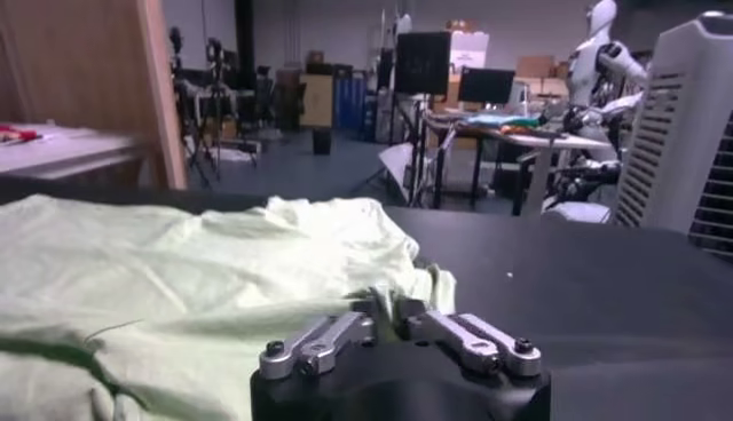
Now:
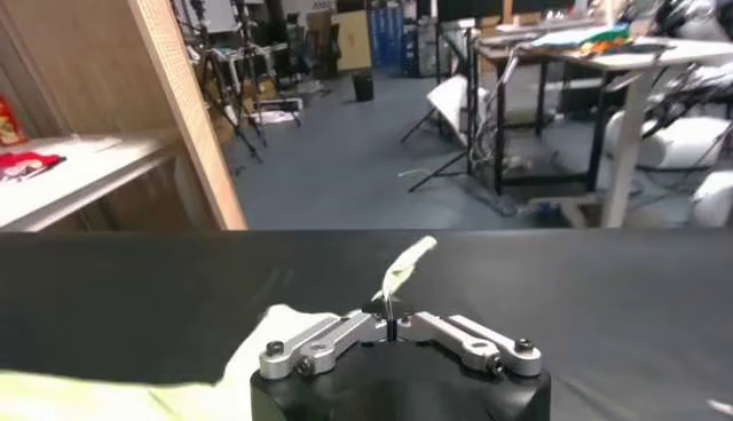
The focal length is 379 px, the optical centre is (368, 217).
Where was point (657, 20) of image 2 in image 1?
[564, 123]
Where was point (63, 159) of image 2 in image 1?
[39, 137]
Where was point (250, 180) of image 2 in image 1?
hidden
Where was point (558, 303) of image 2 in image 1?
[438, 239]
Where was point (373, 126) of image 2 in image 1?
[326, 177]
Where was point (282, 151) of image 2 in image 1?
[234, 186]
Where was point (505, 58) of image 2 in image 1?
[446, 130]
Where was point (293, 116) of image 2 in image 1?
[251, 157]
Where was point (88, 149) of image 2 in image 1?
[64, 133]
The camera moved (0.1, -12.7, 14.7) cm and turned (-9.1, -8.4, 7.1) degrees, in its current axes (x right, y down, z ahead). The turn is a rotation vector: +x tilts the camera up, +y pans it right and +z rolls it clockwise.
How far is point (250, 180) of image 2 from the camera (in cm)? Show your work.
Same point in image 1: hidden, so can't triangulate
Depth by eye ≈ 287.6 cm
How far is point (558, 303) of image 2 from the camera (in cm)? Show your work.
Same point in image 1: (438, 239)
Lens distortion: small
Corrected for the turn = (438, 239) rotated by (9.1, 8.4, -7.1) degrees = (497, 166)
Parallax in y = 166 − 303 = -137 px
Pixels from centre = 166 − 217 = -51 px
Depth = (focal length × move down − pixels from centre × move ahead) ÷ parallax = (379 × (-12.7) − (-51) × 14.7) ÷ (-137) = (-4813.3 − (-749.7)) ÷ (-137) = -4063.6 ÷ (-137) = 29.7 cm
